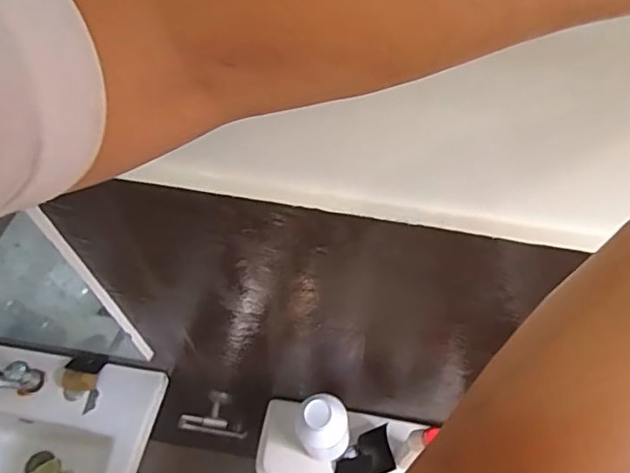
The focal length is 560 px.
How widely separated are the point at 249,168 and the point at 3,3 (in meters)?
0.391

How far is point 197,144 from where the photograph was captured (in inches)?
21.63

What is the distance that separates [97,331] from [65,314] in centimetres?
6.9

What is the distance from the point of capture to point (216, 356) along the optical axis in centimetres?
114.3

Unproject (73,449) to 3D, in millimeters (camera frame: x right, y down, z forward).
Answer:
(-492, 439, 1220)

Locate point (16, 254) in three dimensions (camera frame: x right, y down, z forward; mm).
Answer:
(-612, 36, 1228)

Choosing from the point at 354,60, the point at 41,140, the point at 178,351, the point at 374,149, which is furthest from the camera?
the point at 178,351

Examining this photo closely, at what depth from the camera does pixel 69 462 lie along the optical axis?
120.7 centimetres

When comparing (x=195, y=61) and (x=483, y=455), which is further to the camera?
(x=483, y=455)

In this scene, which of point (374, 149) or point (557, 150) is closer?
point (557, 150)

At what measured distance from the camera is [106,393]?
111.7cm

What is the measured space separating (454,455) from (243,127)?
0.361 metres

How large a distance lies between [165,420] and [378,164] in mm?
1507

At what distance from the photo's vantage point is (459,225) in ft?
1.817

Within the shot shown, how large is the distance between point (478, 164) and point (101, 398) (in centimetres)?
90.8

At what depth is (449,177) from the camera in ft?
1.680

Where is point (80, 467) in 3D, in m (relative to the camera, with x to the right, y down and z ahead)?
(-0.475, 0.471, 1.209)

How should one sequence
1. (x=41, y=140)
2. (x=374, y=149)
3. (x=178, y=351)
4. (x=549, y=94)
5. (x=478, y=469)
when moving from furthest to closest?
(x=178, y=351), (x=374, y=149), (x=549, y=94), (x=478, y=469), (x=41, y=140)

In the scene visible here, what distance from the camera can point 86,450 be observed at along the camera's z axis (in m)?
1.223

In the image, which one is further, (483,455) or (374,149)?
(374,149)

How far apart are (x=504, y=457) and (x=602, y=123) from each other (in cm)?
30.1

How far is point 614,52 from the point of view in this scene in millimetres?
374

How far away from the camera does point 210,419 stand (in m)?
1.188
